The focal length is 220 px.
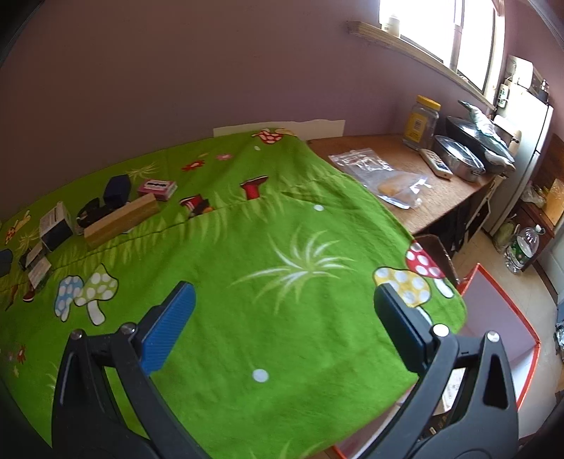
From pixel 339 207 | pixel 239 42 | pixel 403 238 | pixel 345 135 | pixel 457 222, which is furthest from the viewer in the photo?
pixel 457 222

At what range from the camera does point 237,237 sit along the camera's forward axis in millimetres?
200

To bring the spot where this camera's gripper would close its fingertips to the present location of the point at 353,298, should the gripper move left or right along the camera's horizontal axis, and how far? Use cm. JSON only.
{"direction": "right", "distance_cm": 5.4}

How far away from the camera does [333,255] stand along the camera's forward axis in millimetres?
191

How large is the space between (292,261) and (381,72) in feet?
1.706

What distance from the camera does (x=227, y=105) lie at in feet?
1.114

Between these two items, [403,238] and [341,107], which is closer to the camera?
[403,238]

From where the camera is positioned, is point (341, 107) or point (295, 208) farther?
point (341, 107)

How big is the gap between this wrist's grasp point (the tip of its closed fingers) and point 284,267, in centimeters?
5.1

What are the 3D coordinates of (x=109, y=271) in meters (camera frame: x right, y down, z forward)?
(-0.169, 0.050, 0.155)

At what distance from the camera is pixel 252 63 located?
0.998ft

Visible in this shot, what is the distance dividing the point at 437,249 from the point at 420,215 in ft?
0.646

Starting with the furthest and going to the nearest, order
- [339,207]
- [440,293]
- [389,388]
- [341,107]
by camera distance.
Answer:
[341,107] → [339,207] → [440,293] → [389,388]

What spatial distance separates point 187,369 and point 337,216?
200mm

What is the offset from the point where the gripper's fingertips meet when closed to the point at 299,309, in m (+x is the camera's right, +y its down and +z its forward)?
(0.010, 0.030, 0.024)

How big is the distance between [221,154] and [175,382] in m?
0.297

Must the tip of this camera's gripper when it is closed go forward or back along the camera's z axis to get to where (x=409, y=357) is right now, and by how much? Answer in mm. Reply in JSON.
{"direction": "back", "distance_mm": 67}

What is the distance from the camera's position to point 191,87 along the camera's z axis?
0.287 metres

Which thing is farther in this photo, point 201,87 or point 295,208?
point 201,87

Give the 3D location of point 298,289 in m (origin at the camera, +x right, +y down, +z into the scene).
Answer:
(0.010, 0.055, 0.166)

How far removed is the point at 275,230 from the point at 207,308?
97 millimetres

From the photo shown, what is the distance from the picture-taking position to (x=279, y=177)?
274mm

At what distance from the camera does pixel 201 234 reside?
19.8 cm

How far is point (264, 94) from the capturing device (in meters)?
0.357

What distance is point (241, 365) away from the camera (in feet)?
0.394

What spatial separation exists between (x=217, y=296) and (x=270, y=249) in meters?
0.064

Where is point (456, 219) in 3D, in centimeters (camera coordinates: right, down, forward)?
(63.9, -0.3, 62.5)
